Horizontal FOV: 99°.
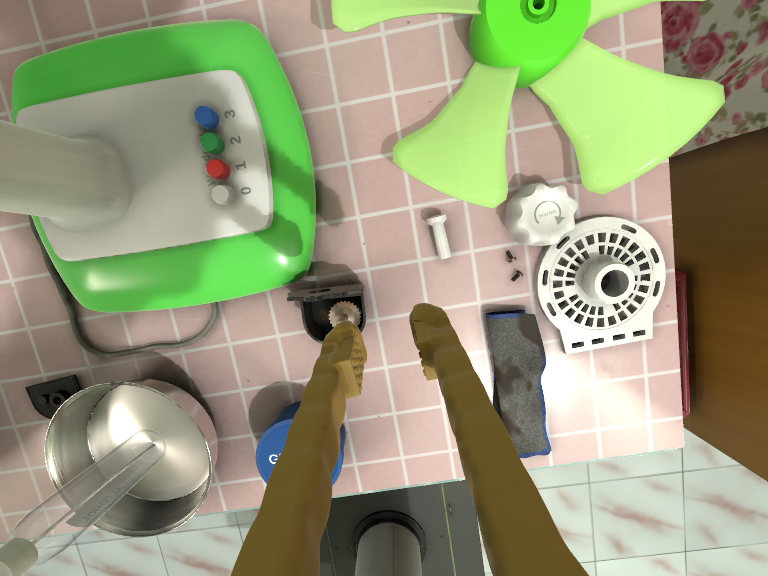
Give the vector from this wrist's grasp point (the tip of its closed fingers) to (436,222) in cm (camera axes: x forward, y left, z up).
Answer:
(10.7, -4.2, 8.1)

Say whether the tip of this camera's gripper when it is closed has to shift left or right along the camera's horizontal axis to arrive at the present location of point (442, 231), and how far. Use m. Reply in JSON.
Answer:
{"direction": "right", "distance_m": 0.048}

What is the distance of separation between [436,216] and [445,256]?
1.40 inches

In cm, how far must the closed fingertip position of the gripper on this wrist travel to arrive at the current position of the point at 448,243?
15.2

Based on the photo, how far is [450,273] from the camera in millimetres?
300

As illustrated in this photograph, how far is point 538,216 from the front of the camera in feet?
0.878

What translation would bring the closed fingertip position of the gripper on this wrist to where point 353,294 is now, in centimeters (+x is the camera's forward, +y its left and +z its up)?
(9.8, 2.7, 2.0)

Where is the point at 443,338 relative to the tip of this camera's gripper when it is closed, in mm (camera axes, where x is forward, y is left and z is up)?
(-37, -22, 5)

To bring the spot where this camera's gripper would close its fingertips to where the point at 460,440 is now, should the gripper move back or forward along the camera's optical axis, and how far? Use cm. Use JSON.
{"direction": "back", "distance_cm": 9.1}

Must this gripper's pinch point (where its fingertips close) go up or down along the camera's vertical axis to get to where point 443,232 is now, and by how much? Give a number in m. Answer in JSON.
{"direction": "up", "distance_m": 0.073}

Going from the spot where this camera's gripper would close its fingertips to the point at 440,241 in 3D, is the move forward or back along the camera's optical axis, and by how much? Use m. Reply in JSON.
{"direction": "forward", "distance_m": 0.113}

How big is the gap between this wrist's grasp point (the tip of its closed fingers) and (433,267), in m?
0.143

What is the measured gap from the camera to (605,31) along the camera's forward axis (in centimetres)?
26.9

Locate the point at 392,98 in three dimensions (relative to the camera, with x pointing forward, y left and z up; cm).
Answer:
(28.0, -0.7, 16.2)

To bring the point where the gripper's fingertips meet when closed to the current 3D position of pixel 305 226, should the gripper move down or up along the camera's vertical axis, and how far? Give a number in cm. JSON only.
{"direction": "up", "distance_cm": 7.7}

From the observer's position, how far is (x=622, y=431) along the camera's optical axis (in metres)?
0.318

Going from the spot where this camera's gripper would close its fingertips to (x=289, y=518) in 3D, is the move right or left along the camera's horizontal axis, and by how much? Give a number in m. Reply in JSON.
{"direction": "left", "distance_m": 0.022}

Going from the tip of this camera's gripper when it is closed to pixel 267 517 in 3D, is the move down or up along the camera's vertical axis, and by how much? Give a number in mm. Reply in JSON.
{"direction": "down", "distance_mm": 25}
